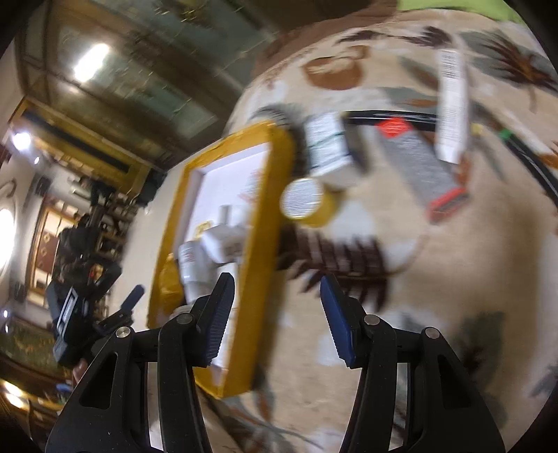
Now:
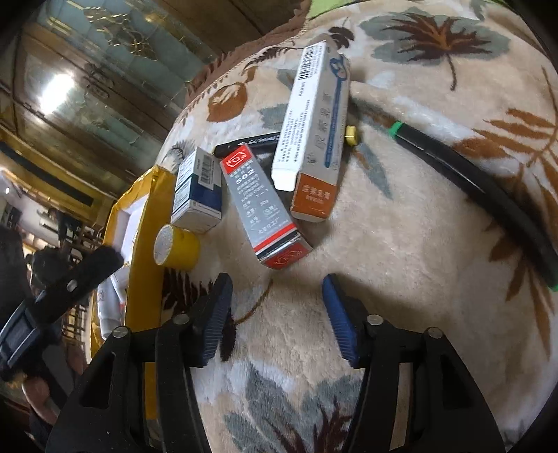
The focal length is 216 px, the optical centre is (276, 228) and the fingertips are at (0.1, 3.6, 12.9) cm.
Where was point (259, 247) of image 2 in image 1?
[436, 202]
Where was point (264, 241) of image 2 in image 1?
[440, 198]
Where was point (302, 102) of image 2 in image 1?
[456, 97]
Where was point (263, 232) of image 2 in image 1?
[435, 191]
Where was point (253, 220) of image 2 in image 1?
[424, 180]
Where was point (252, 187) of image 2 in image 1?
[417, 154]
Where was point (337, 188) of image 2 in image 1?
[468, 168]
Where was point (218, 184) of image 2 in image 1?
[352, 148]
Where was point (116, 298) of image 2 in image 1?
[207, 259]
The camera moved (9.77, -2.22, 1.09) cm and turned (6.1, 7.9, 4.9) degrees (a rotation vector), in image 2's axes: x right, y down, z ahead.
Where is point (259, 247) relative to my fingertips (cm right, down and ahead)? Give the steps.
Same point in image 1: (436, 202)
Lens distortion: too large to triangulate
Depth: about 11.6 cm
Right of the camera = (x - centre x) * depth / focal length = (259 - 276) * 11.6 / 216 = -0.9 cm
Down from the camera = (y - centre y) * depth / focal length = (247 - 228) * 11.6 / 216 = 1.0 cm
Offset = (right, down, depth) - fingertips = (-0.9, 1.0, 11.6) - (0.1, 3.6, 12.9) = (-1.0, -2.6, -1.3) cm
If I closed now, would that point be between the fingertips? no
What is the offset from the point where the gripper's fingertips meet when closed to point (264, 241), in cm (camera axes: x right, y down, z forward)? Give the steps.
Same point in image 1: (440, 198)
Lens distortion: too large to triangulate
Depth: about 11.5 cm
Right of the camera = (x - centre x) * depth / focal length = (264 - 276) * 11.5 / 216 = -0.6 cm
Down from the camera = (y - centre y) * depth / focal length = (241 - 228) * 11.5 / 216 = 0.7 cm
Offset = (right, down, depth) - fingertips = (-0.6, 0.7, 11.5) - (0.1, 3.6, 12.9) = (-0.7, -2.9, -1.4) cm
If I closed now, would that point be between the fingertips? no
